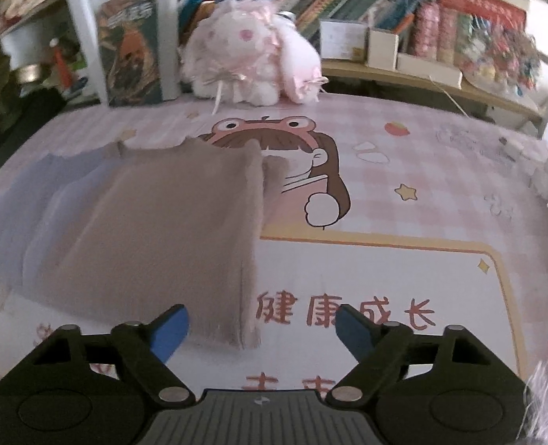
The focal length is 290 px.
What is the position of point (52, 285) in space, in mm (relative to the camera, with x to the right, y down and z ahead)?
(-201, 55, 208)

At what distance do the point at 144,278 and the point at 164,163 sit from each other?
15.2 cm

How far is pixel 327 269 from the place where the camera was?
0.739ft

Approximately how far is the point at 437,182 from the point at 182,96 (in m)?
0.437

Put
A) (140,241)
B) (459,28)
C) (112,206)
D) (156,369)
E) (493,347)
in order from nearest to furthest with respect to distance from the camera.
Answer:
(156,369) < (493,347) < (140,241) < (112,206) < (459,28)

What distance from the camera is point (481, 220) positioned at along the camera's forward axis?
252mm

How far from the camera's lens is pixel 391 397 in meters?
0.051

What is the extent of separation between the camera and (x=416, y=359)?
77 mm

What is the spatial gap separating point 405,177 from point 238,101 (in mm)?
264

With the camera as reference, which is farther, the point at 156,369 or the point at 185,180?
the point at 185,180

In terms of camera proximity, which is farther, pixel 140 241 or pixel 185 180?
pixel 185 180

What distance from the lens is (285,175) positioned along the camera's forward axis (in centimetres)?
30.3

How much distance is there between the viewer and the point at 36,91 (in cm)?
53.6

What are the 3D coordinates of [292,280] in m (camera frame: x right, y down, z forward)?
(0.014, 0.044, 0.220)

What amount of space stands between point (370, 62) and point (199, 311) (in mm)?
479

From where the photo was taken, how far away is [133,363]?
0.206 ft

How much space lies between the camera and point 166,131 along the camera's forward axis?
1.301ft

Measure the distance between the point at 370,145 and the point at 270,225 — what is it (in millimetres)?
178

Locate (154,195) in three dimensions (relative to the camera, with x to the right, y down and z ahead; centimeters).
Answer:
(-11.9, -2.8, 27.8)

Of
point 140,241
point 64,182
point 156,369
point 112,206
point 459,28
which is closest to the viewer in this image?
point 156,369

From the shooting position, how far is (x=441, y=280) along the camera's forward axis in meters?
0.210

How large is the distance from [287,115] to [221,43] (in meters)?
0.147

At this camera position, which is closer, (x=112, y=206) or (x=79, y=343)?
(x=79, y=343)
